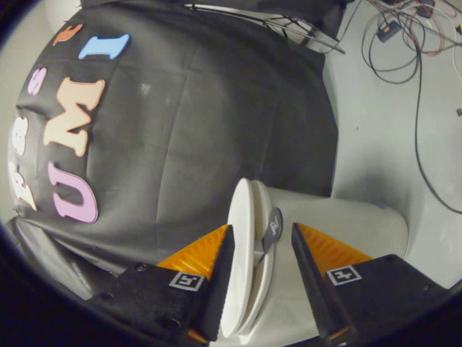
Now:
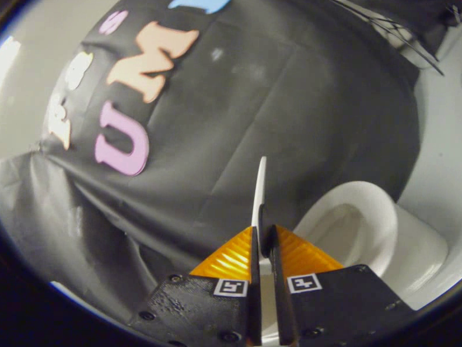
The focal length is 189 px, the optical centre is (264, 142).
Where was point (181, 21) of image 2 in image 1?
[90, 72]
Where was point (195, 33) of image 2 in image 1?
[102, 83]
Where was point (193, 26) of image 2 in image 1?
[100, 75]
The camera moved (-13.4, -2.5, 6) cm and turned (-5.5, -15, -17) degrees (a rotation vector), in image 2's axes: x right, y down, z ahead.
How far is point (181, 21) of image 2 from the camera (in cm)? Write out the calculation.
Match in image 1: (90, 72)
Lens distortion: too large to triangulate
Depth ≈ 59.0 cm
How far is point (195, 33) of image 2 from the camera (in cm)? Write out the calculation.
Match in image 1: (102, 83)
Lens distortion: too large to triangulate
Depth ≈ 59.5 cm
